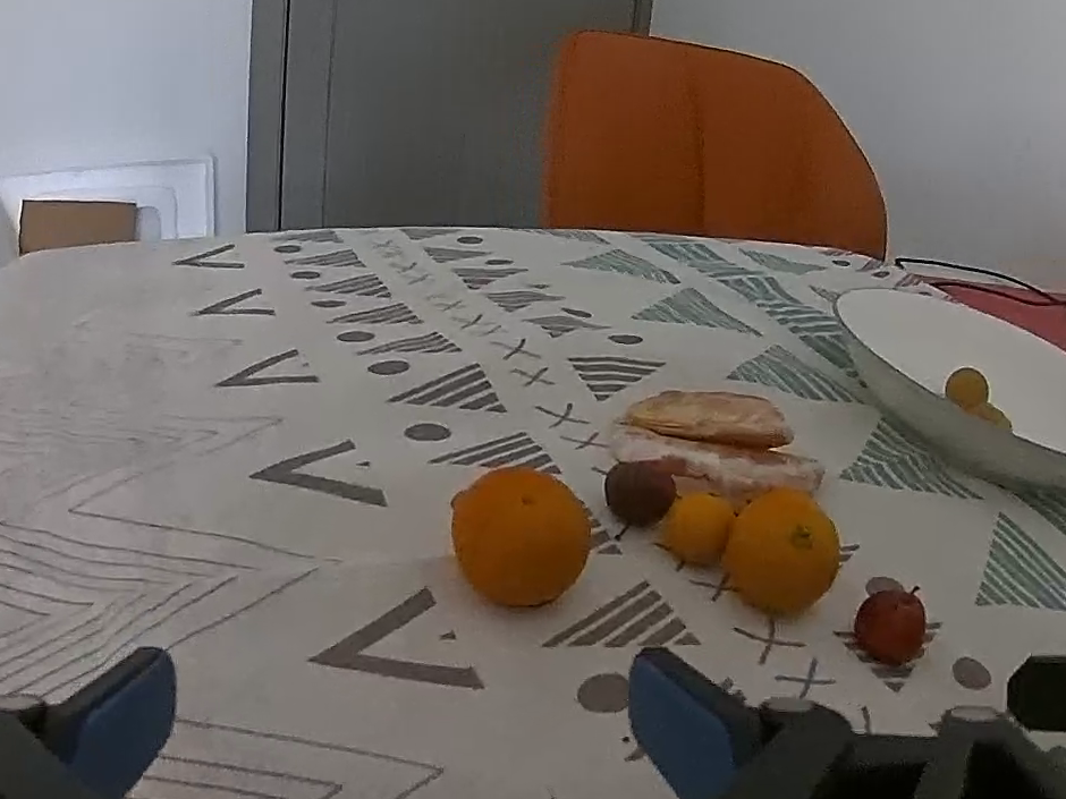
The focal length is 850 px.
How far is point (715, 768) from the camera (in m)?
0.105
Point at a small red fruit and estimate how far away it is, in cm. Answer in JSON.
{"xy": [890, 621], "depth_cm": 23.3}
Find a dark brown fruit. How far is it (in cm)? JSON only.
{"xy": [639, 487], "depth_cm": 28.8}
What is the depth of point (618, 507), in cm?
29.1
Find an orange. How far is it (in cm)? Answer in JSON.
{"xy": [518, 524], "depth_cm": 24.1}
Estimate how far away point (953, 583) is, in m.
0.272
